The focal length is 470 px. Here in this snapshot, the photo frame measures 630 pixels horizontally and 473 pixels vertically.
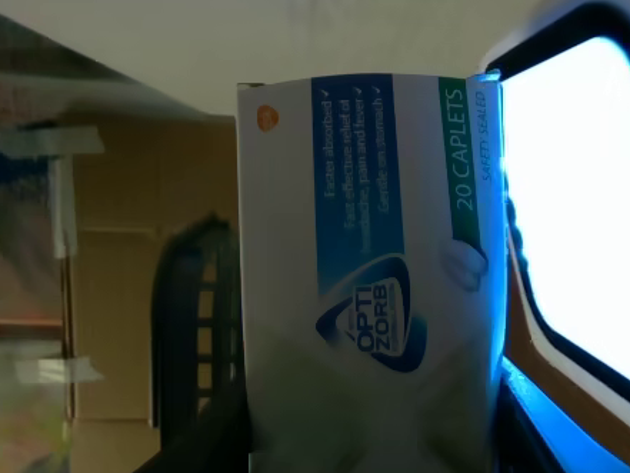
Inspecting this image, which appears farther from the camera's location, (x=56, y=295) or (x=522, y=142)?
(x=56, y=295)

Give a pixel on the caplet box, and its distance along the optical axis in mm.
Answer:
[357,260], 77 mm

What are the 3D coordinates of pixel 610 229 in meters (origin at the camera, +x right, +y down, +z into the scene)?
(0.058, -0.001, 0.085)

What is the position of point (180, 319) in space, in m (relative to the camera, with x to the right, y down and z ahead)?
(-0.125, 0.078, 0.453)

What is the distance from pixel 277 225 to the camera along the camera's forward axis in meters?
0.079

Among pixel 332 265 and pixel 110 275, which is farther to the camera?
pixel 110 275

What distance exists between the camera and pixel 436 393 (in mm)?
76

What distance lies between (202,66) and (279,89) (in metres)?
0.399

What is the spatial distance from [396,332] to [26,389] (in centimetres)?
110.8

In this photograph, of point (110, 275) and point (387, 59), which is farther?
point (110, 275)

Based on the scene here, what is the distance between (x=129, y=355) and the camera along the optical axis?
962 mm

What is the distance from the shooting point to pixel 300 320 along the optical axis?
0.078 m

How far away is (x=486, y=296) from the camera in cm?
7.5

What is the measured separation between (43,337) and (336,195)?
41.32 inches

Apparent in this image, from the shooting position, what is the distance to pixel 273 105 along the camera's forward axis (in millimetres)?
79

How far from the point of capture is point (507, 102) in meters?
0.116

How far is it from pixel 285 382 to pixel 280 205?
30mm

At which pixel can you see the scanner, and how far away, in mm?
(586, 202), 91 mm

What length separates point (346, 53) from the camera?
33.2 centimetres
